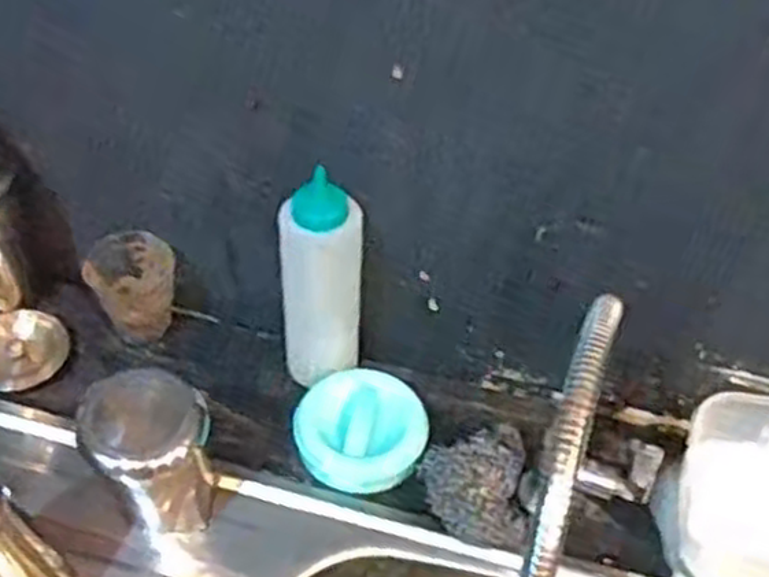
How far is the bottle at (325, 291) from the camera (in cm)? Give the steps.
Endpoints: (320, 166), (320, 381)
Real span: about 16.5 cm
Apparent span = 381 - 166 = 215 px
Focal length: about 960 px
Distance = focal length * real span / apparent span = 960 * 16.5 / 215 = 73.7 cm
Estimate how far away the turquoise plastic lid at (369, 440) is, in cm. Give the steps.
Endpoints: (291, 430), (429, 430)
Real span: about 11.0 cm
Apparent span = 429 - 291 = 138 px
Distance = focal length * real span / apparent span = 960 * 11.0 / 138 = 76.5 cm
